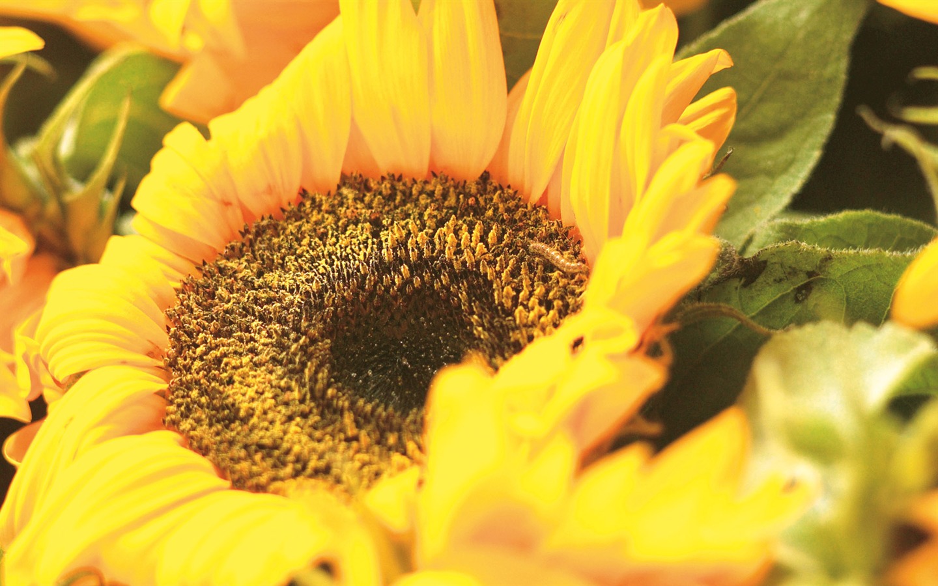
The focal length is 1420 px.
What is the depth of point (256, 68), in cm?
39.8
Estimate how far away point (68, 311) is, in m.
0.339
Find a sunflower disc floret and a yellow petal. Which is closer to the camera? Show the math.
Sunflower disc floret: at (356, 323), depth ≈ 35.4 cm
Yellow petal: at (617, 130), depth ≈ 29.4 cm
Depths: 29.4 < 35.4
Answer: yellow petal
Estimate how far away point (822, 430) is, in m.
0.231
